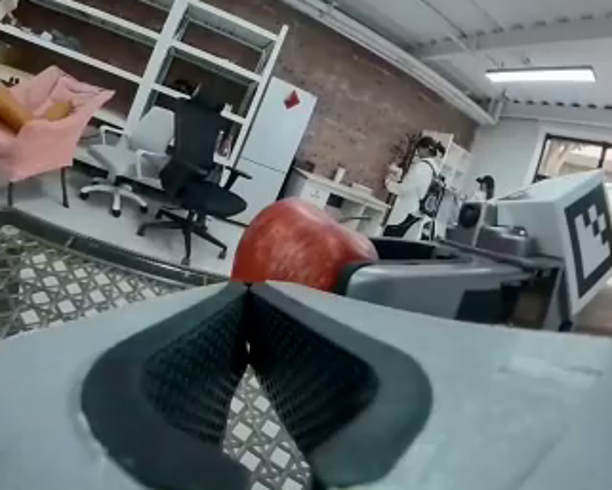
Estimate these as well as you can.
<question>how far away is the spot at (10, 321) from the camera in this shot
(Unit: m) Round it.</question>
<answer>0.27 m</answer>
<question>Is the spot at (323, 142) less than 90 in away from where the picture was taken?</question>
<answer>no</answer>
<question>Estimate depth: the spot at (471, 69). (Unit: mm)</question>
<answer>3363 mm</answer>
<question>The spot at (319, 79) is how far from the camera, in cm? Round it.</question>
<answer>312 cm</answer>
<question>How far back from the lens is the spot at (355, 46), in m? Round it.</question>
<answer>3.11 m</answer>
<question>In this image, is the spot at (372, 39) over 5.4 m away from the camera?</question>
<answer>no</answer>
